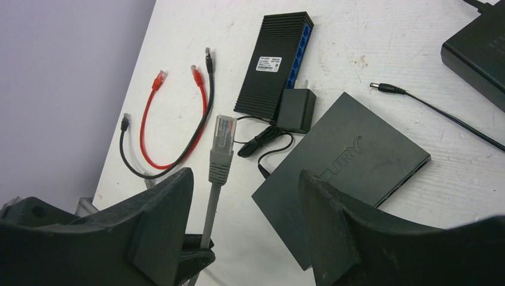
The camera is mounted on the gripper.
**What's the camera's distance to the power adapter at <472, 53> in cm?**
20.1

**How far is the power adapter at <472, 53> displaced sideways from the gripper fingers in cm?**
right 17.8

